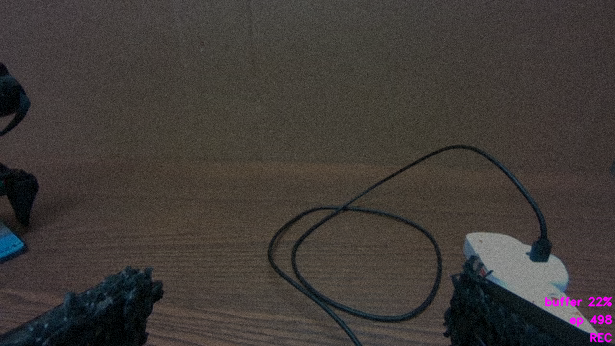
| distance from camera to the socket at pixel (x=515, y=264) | 0.284 m |
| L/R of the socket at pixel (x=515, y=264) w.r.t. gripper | right |
